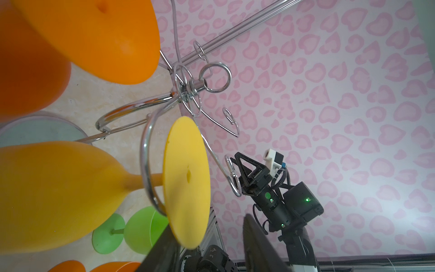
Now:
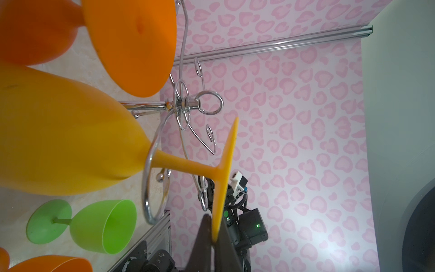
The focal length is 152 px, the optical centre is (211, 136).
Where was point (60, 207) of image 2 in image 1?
[115, 220]
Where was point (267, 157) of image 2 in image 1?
[303, 130]
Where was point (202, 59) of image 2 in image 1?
[208, 50]
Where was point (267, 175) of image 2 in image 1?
[308, 149]
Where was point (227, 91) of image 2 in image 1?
[241, 74]
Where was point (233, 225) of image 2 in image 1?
[278, 205]
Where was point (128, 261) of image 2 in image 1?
[185, 259]
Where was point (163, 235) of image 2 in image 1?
[212, 231]
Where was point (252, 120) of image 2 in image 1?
[275, 95]
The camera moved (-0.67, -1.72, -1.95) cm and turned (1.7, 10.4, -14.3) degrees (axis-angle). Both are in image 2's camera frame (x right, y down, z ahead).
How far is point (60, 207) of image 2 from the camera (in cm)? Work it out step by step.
Match in image 1: (115, 220)
Lens distortion: small, but non-square pixels can throw off triangulation
Depth ≈ 32.6 cm
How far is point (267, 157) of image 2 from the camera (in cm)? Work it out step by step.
Match in image 1: (303, 130)
Lens distortion: small
With the camera's turn undone = (303, 130) rotated by (-1.7, -10.4, 14.3) degrees = (267, 153)
Shift in y = 153 - 157 = -4 px, too small to triangulate
Depth ≈ 73.6 cm
